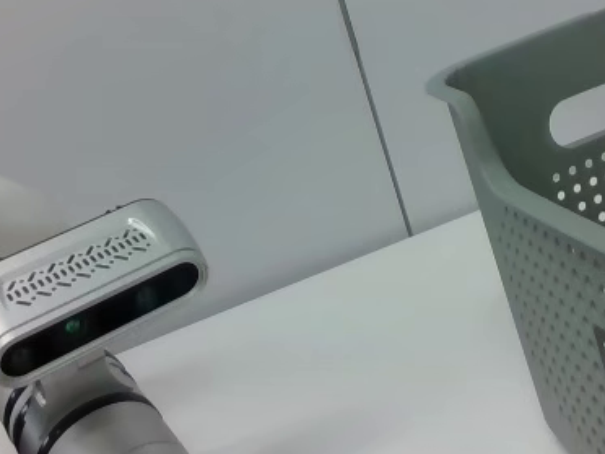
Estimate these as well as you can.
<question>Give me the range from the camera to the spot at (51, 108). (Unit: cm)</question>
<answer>77.6 cm.</answer>
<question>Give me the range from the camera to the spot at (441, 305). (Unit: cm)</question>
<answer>71.3 cm.</answer>
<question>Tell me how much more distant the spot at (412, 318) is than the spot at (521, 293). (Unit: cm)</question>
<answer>24.8 cm.</answer>
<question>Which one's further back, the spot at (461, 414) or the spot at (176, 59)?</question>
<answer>The spot at (176, 59).</answer>
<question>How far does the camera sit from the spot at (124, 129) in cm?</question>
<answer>79.2 cm.</answer>
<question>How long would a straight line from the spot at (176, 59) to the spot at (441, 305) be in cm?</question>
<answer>28.8 cm.</answer>
